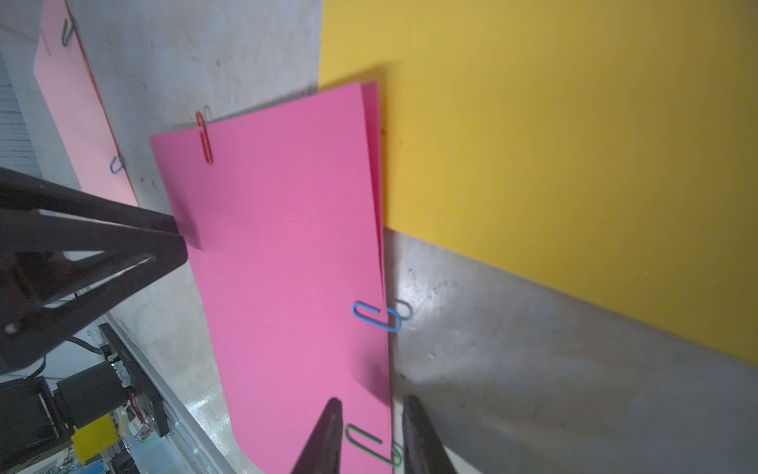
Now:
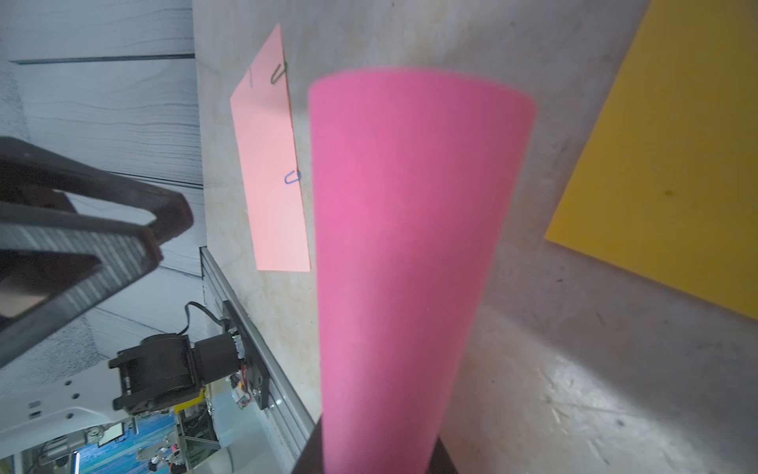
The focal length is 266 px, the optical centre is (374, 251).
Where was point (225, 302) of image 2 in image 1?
[102, 326]
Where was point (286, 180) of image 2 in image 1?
[112, 169]
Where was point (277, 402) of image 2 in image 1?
[176, 424]
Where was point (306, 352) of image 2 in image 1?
[182, 364]
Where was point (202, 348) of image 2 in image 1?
[67, 387]
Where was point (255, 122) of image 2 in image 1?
[67, 99]
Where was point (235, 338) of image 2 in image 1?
[115, 365]
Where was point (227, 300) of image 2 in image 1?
[104, 323]
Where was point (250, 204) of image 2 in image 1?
hidden
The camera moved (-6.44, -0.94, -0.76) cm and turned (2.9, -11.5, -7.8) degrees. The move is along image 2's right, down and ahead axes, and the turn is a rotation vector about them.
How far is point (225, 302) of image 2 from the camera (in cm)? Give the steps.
Same point in image 1: (102, 326)
Lens distortion: small
Corrected for the turn = (102, 326) rotated by (-2.9, 11.5, 7.8) degrees = (185, 299)
Shift in x = 185 - 225 = -40 px
Pixels from centre = 185 - 374 = -189 px
Depth = (focal length * move right - pixels from centre * move ahead) / shift = (266 * (-6.44) - (-189) * (-0.76)) / (-40) = (-1713.04 - 143.64) / (-40) = -1856.68 / (-40) = 46.4 cm
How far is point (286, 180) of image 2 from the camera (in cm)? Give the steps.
Same point in image 1: (112, 169)
Lens distortion: small
Corrected for the turn = (112, 169) rotated by (-2.9, 11.5, 7.8) degrees = (213, 168)
Shift in x = 213 - 286 = -73 px
Pixels from centre = 213 - 374 = -161 px
Depth = (focal length * move right - pixels from centre * move ahead) / shift = (266 * (-6.44) - (-161) * (-0.76)) / (-73) = (-1713.04 - 122.36) / (-73) = -1835.4 / (-73) = 25.1 cm
